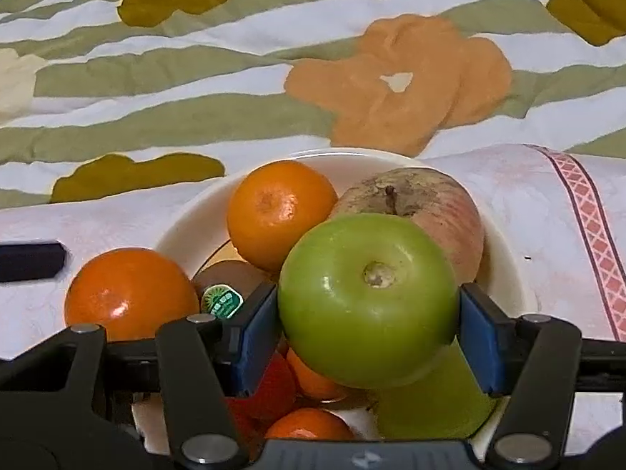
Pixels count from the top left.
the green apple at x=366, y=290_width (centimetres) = 4.3
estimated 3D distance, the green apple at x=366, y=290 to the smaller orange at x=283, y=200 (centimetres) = 14.2
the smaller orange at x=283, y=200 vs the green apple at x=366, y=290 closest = green apple
